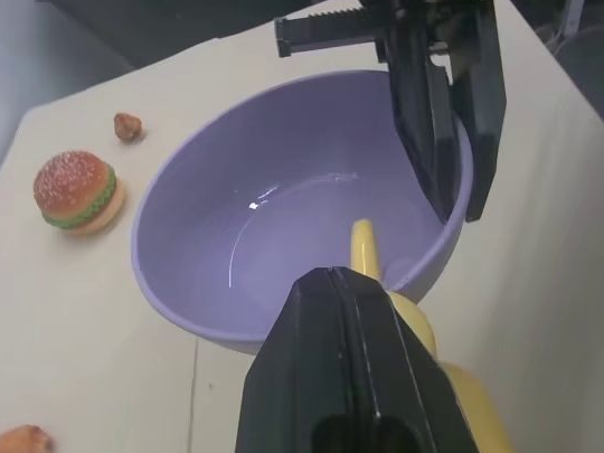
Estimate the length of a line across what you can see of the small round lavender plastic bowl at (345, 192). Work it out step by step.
Real size ≈ 12.4 cm
Edge pixels: (132, 261), (471, 153)
Apparent size = √((471 - 132)² + (261 - 153)²) = 356 px
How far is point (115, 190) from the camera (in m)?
0.453
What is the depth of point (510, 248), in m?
0.308
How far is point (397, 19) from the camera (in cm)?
15.2
